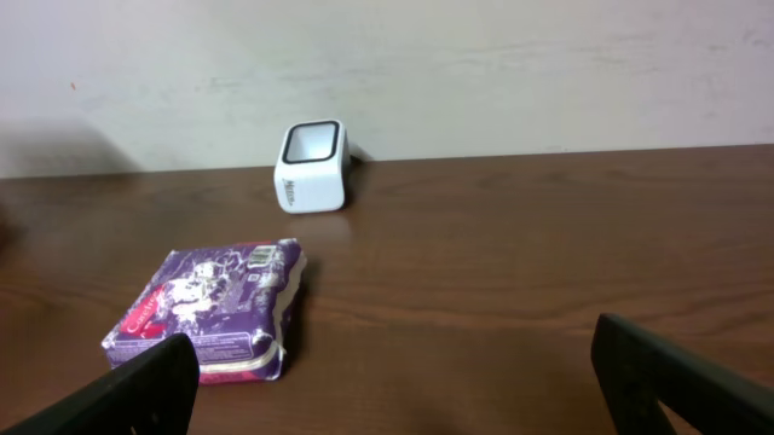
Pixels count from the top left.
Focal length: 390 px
the purple pack near (219, 294)/the white barcode scanner near (312, 162) closer to jaws: The purple pack
